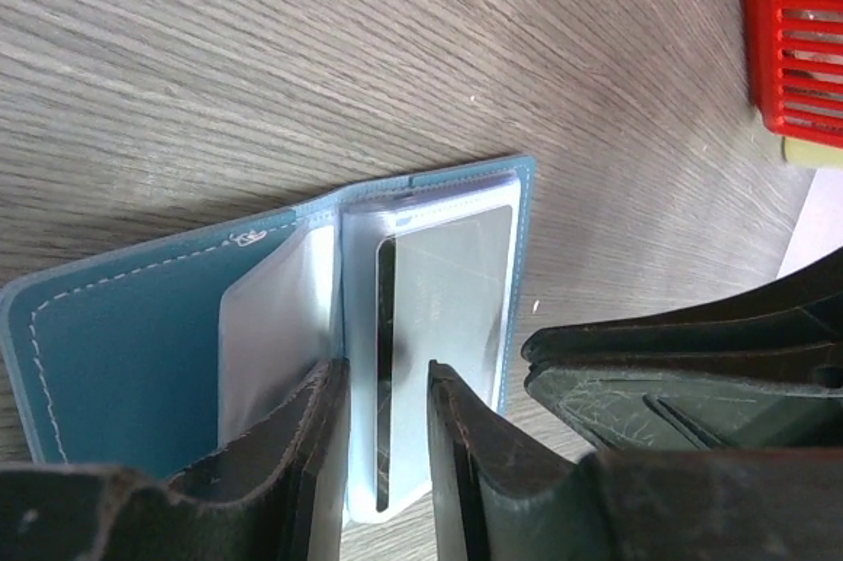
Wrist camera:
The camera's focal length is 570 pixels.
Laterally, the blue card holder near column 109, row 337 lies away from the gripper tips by 2.0 inches left.
